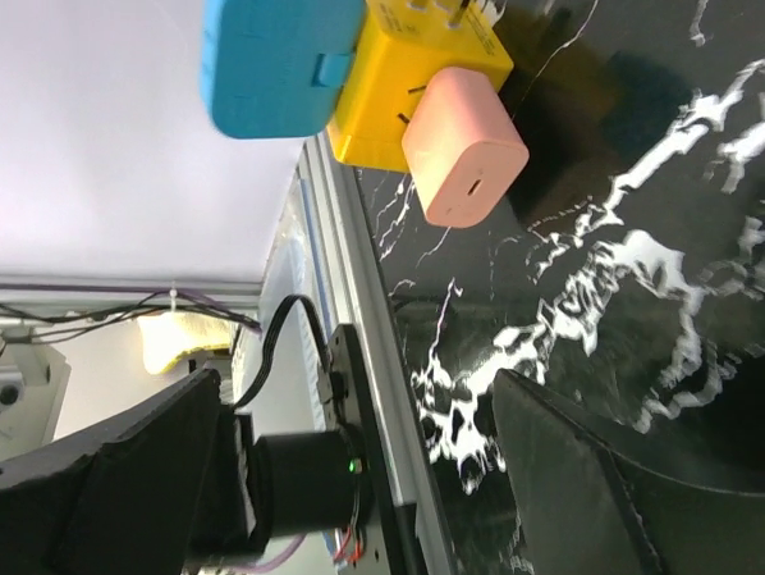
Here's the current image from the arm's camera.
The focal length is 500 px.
Query: To drag a cursor across this photo from the yellow cube @ 408,44 to the bright-blue block @ 276,56, which way would you move the mouse, right or left?
Result: left
Query: Which way would a fan aimed from the yellow cube @ 408,44 at the bright-blue block @ 276,56 push the air, right or left as seen by the camera?
Result: left
